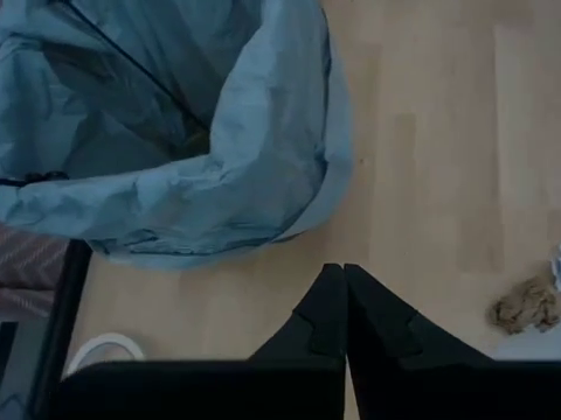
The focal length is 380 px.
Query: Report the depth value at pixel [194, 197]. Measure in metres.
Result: 0.207
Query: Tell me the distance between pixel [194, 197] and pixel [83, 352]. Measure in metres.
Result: 0.329
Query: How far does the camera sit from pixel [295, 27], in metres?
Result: 0.221
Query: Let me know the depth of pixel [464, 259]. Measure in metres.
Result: 0.360
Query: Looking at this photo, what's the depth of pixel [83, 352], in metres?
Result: 0.434
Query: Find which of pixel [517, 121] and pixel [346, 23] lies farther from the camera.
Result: pixel [346, 23]
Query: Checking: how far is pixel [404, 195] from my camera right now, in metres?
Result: 0.397
